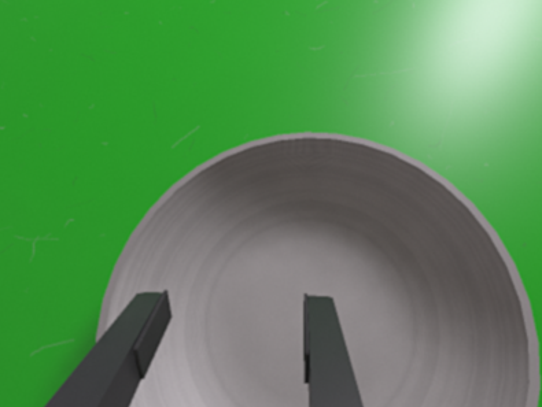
Does the gap between the lens and the point at (x=91, y=113) exceed 9 cm? Yes.
Which of the point at (x=485, y=28) and the bowl located at (x=387, y=287) is the camera farther from? That would be the point at (x=485, y=28).
Between the point at (x=283, y=188) and the point at (x=266, y=395), which is further from where the shot was taken? That's the point at (x=283, y=188).
Work out how far the bowl located at (x=387, y=287) is from the point at (x=266, y=395). It's about 6.4 cm.
From the camera, how far is the point at (x=399, y=156)? About 14.6 cm from the camera.
Roughly how far is the point at (x=213, y=82) from the point at (x=91, y=113) in the actual scene? It's about 7.5 cm.
Report the depth value at the point at (x=213, y=82). Roughly 21.7 cm from the viewpoint.
please estimate depth for the point at (x=294, y=11) It's about 24.2 cm away.
